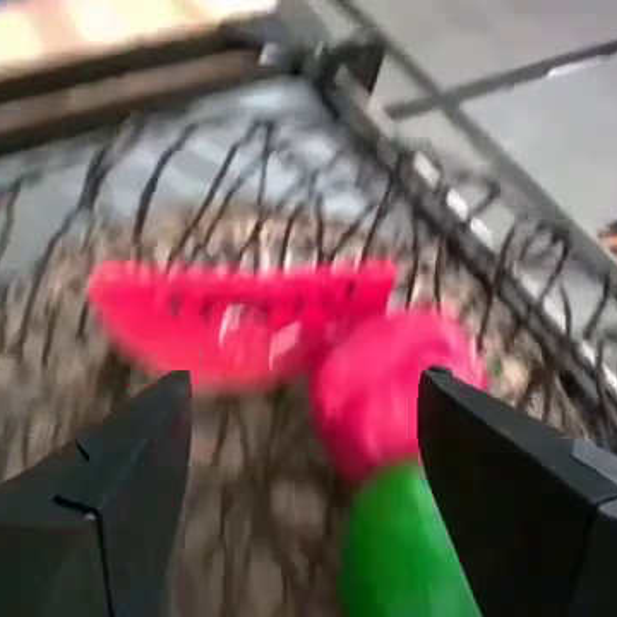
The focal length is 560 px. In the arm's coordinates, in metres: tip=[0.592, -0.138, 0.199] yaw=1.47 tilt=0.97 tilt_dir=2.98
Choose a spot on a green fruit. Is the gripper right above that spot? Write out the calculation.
Green fruit: pixel (401, 576)
Going straight down, the gripper lands at: (254, 563)
Offset right in the picture ≈ 0.048 m
Offset up in the picture ≈ -0.015 m
Picture right, in the arm's axes = (cos(yaw), sin(yaw)) = (cos(1.47), sin(1.47)) = (0.101, 0.995)
Picture up, in the arm's axes = (-sin(yaw), cos(yaw)) = (-0.995, 0.101)
Move = offset right × picture right + offset up × picture up = 0.048 × (0.101, 0.995) + (-0.015) × (-0.995, 0.101) = (0.020, 0.046) m
Target = tip + move = (0.592, -0.138) + (0.020, 0.046) = (0.612, -0.092) m
Length of the move = √(0.020² + 0.046²) = 0.050 m
Lined up (within 0.02 m)? 0.050 ≥ 0.02, so no
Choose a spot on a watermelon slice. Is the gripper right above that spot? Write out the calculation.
Watermelon slice: pixel (227, 324)
Going straight down, the gripper lands at: (254, 563)
Offset right in the picture ≈ -0.017 m
Offset up in the picture ≈ 0.087 m
Picture right, in the arm's axes = (cos(yaw), sin(yaw)) = (cos(1.47), sin(1.47)) = (0.101, 0.995)
Picture up, in the arm's axes = (-sin(yaw), cos(yaw)) = (-0.995, 0.101)
Move = offset right × picture right + offset up × picture up = -0.017 × (0.101, 0.995) + 0.087 × (-0.995, 0.101) = (-0.088, -0.008) m
Target = tip + move = (0.592, -0.138) + (-0.088, -0.008) = (0.504, -0.146) m
Length of the move = √((-0.088)² + (-0.008)²) = 0.088 m
Lined up (within 0.02 m)? 0.088 ≥ 0.02, so no
